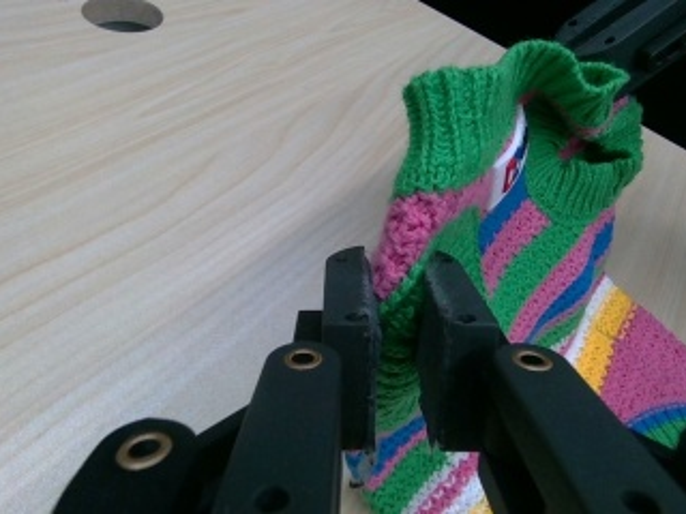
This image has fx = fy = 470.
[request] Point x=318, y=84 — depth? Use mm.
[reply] Depth: 309 millimeters.
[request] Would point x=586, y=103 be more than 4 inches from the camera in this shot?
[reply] Yes
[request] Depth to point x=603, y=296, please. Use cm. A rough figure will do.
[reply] Point x=603, y=296 sits about 24 centimeters away.
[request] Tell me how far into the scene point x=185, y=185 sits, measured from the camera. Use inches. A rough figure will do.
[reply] Its depth is about 9 inches.
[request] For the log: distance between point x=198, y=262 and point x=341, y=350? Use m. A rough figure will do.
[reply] ~0.14 meters
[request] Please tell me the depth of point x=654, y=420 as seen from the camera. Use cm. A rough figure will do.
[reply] I'd say 20 centimeters.
